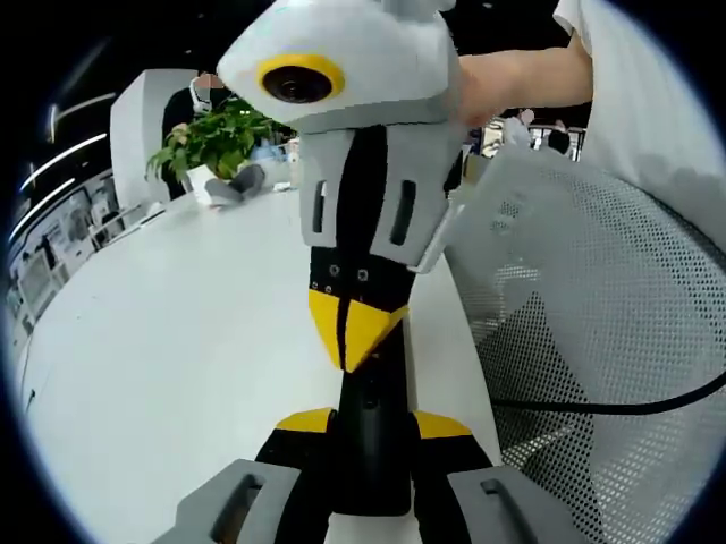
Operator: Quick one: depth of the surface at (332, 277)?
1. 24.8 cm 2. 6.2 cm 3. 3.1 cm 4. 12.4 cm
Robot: 4
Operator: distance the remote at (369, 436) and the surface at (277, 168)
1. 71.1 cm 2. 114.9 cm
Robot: 1
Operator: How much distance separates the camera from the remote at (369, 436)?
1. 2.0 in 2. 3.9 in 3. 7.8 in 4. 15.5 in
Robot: 2
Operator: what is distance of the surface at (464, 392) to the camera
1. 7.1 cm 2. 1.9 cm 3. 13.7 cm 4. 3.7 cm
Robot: 3
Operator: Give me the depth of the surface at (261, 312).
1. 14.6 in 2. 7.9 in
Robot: 2
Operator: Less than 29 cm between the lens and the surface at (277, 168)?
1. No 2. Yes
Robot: 1
